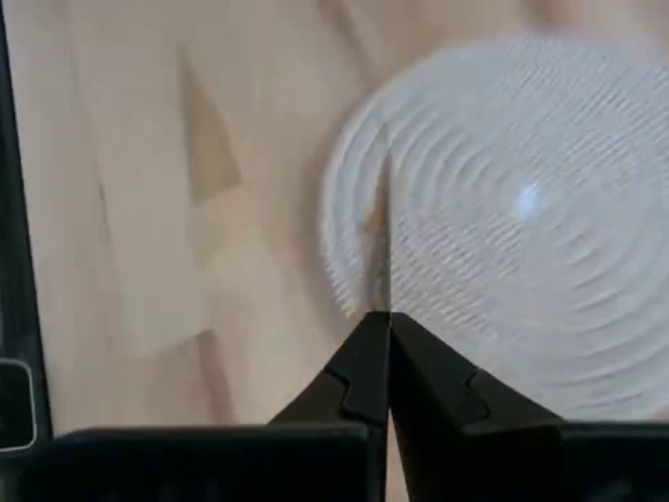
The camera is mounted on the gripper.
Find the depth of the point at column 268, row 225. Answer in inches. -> 9.3 in
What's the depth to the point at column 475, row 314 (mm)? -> 195 mm
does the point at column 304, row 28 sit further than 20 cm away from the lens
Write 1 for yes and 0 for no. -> 1
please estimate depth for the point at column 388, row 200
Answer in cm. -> 22.1 cm
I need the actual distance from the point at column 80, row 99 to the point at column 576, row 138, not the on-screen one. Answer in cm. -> 29.7 cm
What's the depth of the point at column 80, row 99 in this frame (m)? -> 0.296 m
